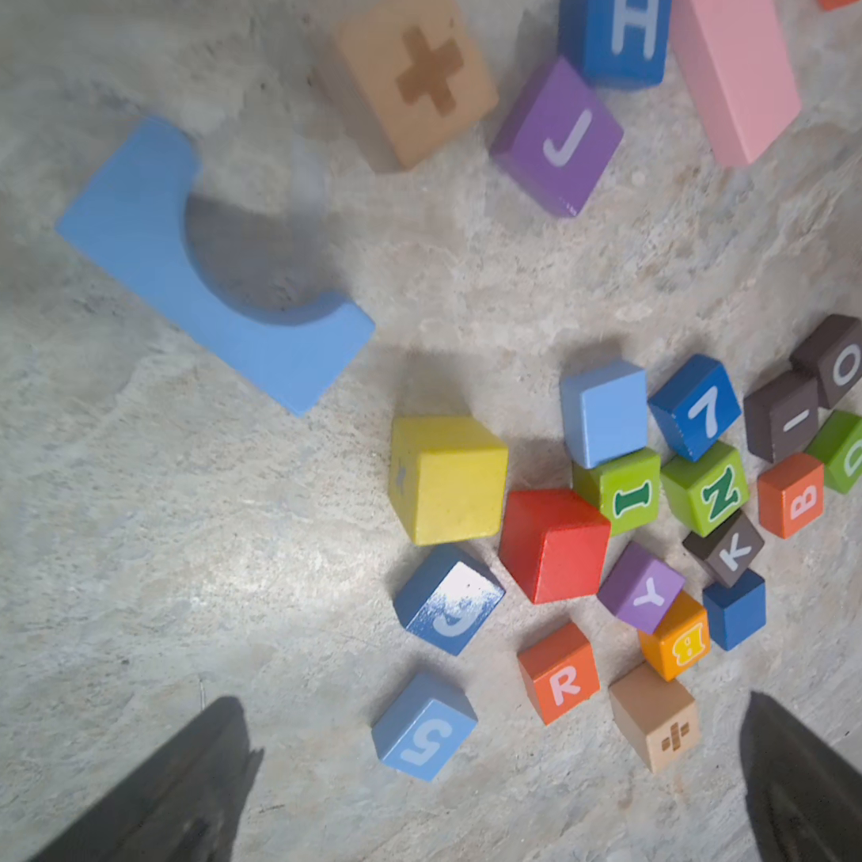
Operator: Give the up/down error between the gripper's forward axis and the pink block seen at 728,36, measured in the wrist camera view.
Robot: Measured in the wrist cam image, the pink block seen at 728,36's vertical distance from the end effector's aim line is 111 millimeters up.
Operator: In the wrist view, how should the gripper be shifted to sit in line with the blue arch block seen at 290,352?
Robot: Getting the TCP in line with the blue arch block seen at 290,352 takes 48 millimeters to the left and 43 millimeters up.
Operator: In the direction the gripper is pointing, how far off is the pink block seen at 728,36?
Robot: Depth-wise, along the approach, the pink block seen at 728,36 lies in front of the fingers by 135 millimeters.
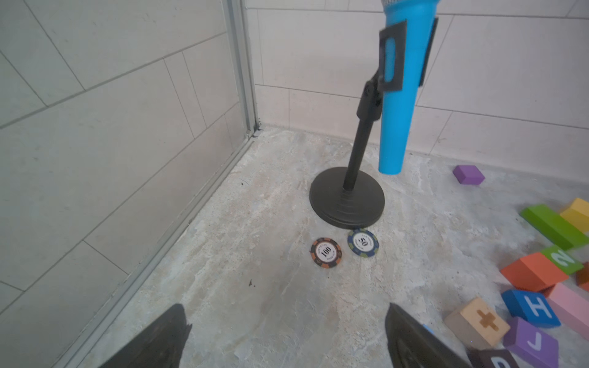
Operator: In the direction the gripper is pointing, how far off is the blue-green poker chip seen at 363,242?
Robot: Depth-wise, along the approach, the blue-green poker chip seen at 363,242 lies in front of the fingers by 153 millimeters.
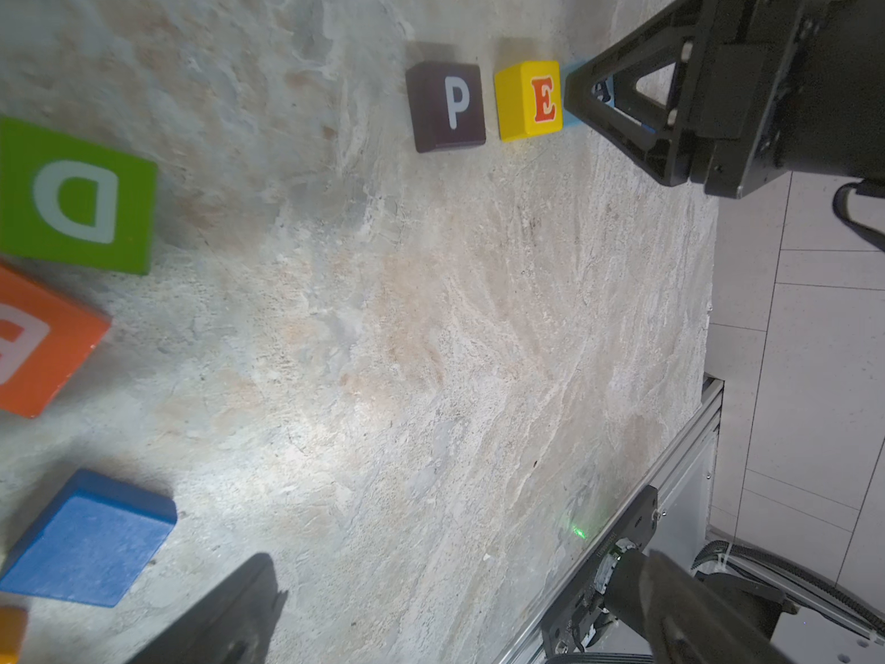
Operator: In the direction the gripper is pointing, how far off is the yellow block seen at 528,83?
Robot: Depth-wise, along the approach, the yellow block seen at 528,83 lies in front of the fingers by 145 millimeters.
